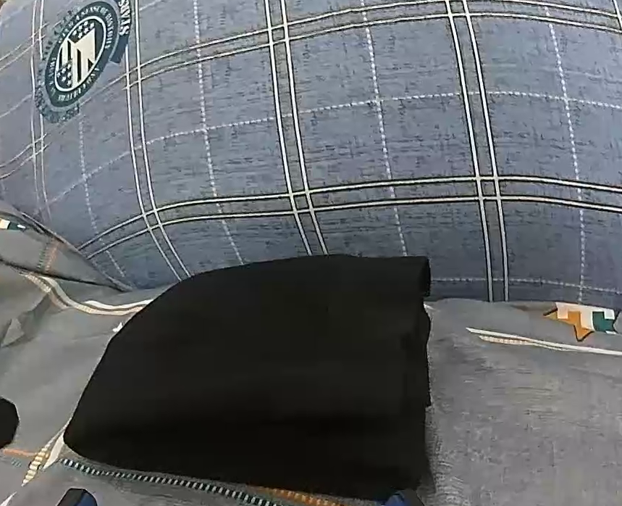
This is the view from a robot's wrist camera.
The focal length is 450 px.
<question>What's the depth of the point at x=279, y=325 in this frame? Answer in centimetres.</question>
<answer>23.6 cm</answer>
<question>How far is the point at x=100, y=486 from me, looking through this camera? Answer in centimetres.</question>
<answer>21.2 cm</answer>
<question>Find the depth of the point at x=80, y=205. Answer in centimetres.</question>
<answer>45.7 cm</answer>
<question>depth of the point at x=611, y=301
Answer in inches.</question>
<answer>13.2 in</answer>
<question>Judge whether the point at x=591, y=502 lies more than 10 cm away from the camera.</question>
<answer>yes</answer>
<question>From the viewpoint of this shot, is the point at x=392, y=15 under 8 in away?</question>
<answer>no</answer>
